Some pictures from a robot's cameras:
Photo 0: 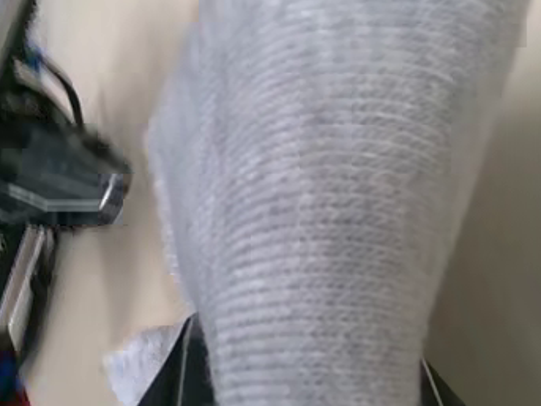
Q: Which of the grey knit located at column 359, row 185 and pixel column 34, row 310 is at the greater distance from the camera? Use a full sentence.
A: Between the grey knit located at column 359, row 185 and pixel column 34, row 310, the more distant from the lens is pixel column 34, row 310.
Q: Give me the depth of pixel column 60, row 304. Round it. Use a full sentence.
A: The camera is separated from pixel column 60, row 304 by 35 cm.
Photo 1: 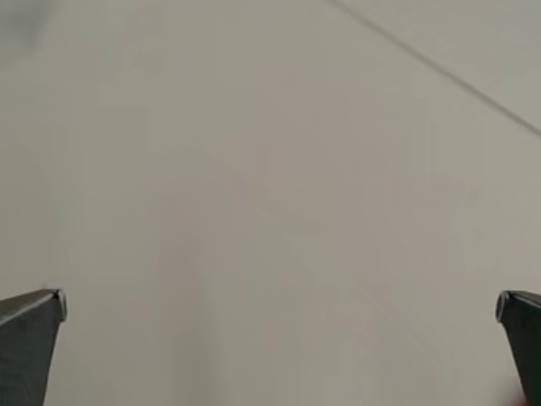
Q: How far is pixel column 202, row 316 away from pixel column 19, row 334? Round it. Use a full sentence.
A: As the crow flies, pixel column 202, row 316 to pixel column 19, row 334 is 16 cm.
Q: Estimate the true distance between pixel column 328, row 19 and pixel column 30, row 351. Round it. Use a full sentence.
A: Taking depth into account, pixel column 328, row 19 and pixel column 30, row 351 are 35 cm apart.
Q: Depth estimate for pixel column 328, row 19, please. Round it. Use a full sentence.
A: The z-distance from the camera to pixel column 328, row 19 is 40 cm.
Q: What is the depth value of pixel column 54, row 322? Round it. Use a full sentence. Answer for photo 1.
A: Pixel column 54, row 322 lies at roughly 10 cm from the camera.
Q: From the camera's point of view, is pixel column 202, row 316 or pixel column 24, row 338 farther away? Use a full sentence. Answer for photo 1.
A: Of pixel column 24, row 338 and pixel column 202, row 316, the more remote from the camera is pixel column 202, row 316.
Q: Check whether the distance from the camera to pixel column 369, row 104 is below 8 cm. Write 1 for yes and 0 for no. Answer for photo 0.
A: 1
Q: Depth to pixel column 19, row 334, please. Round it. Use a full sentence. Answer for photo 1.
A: Pixel column 19, row 334 sits 8 cm from the camera.
